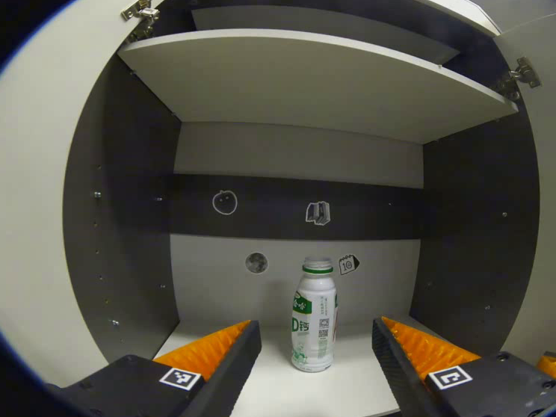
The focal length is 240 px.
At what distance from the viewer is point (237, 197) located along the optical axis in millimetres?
429

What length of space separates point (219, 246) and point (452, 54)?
611 mm

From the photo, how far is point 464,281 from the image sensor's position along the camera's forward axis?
29.2 cm

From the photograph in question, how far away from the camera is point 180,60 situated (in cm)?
20.4

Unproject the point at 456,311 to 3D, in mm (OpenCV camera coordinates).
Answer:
(302, 209, 295)

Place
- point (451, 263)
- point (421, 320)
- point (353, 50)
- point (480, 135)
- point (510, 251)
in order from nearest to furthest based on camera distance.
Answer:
1. point (353, 50)
2. point (510, 251)
3. point (480, 135)
4. point (451, 263)
5. point (421, 320)

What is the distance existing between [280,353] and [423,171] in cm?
49.6

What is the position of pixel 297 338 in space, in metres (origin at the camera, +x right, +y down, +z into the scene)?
(0.021, 0.208, 0.290)

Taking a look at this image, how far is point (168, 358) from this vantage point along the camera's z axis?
89 mm

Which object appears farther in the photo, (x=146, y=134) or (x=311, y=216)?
(x=311, y=216)

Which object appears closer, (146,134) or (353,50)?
(353,50)

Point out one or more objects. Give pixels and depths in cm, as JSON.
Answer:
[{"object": "upright bottle", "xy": [314, 315], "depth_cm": 27.7}]

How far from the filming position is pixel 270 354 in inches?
13.40

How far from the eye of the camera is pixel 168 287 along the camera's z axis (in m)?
0.394

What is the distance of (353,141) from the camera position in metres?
0.436

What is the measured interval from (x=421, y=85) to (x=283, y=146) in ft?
0.896

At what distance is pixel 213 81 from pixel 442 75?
27.4 centimetres

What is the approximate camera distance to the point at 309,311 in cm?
27.9
